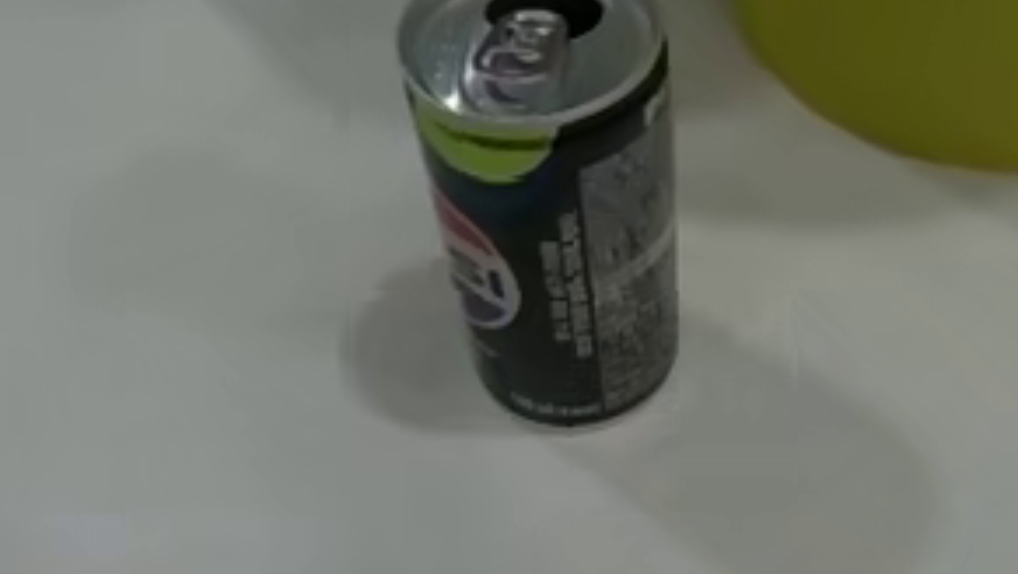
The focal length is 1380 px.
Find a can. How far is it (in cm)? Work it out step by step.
Location: (547, 190)
Opposite edges: (434, 215), (672, 157)
Span in the image = sqrt((672 - 434)**2 + (215 - 157)**2) = 245 px
True span ~ 5.0 cm
Depth = focal length * true span / span in the image = 1380 * 5.0 / 245 = 28.2 cm
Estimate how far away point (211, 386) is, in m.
0.35
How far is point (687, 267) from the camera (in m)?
0.36
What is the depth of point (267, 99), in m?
0.42
